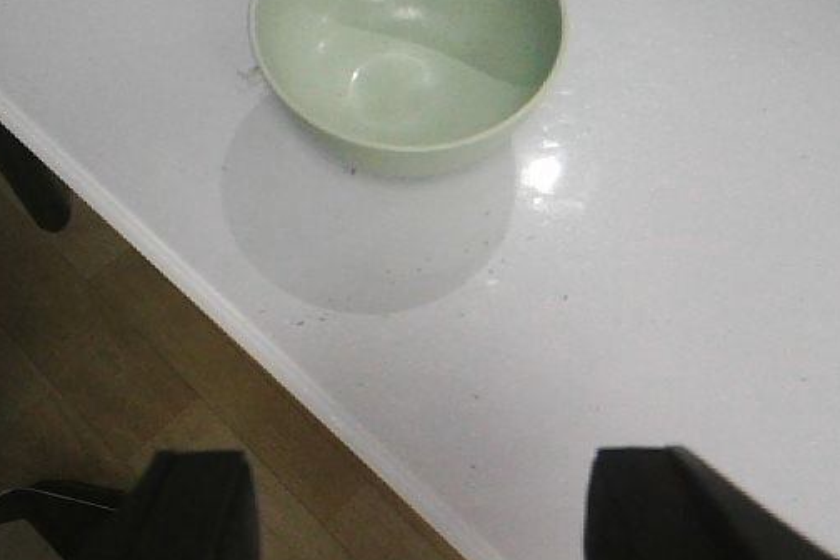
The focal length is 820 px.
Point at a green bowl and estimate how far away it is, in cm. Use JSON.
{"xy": [405, 25], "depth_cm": 41.1}
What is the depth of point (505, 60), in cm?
38.6
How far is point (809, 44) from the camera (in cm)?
42.4
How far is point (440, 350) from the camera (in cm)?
34.8
